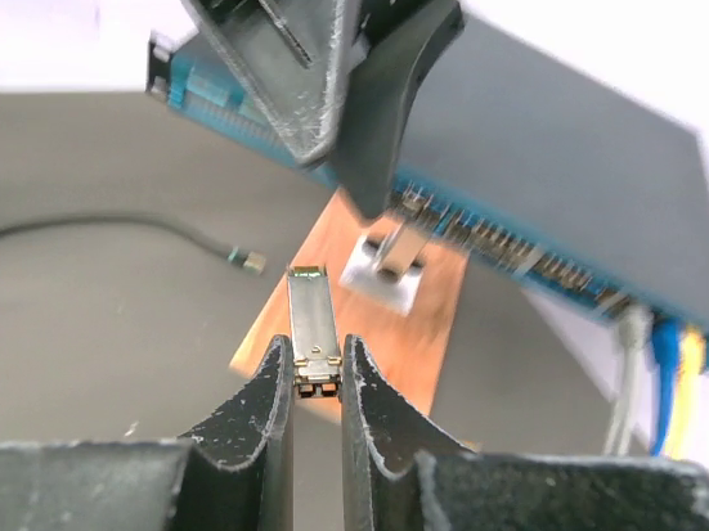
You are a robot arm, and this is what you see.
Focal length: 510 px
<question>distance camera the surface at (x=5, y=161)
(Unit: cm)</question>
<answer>61.5 centimetres</answer>
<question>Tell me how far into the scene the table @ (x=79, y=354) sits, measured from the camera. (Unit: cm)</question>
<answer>49.0 centimetres</answer>
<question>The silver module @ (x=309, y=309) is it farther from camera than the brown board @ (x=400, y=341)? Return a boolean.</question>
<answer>false</answer>
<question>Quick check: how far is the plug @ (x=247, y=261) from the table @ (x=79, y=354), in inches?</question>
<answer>8.7 inches</answer>
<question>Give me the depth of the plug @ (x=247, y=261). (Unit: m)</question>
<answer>0.630 metres</answer>
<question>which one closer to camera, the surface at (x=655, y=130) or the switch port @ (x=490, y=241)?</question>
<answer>the switch port @ (x=490, y=241)</answer>
